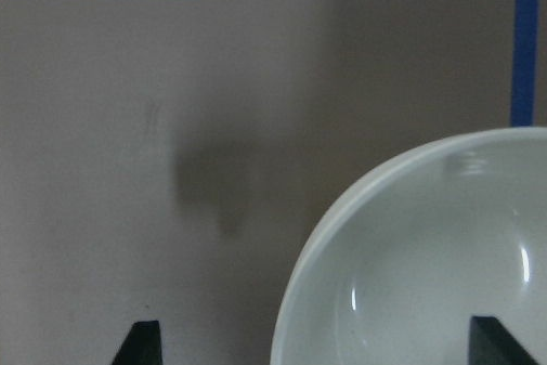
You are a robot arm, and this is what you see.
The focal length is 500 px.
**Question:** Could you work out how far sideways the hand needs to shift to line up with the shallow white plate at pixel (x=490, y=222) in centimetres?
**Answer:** Right by 8.0cm.

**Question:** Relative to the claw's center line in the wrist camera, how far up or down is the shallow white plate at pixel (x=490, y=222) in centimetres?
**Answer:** Up by 2.0cm.

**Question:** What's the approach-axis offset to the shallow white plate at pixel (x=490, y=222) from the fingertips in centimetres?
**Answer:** 5.7cm.

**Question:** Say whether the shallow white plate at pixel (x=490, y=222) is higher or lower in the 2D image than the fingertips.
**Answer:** Higher.

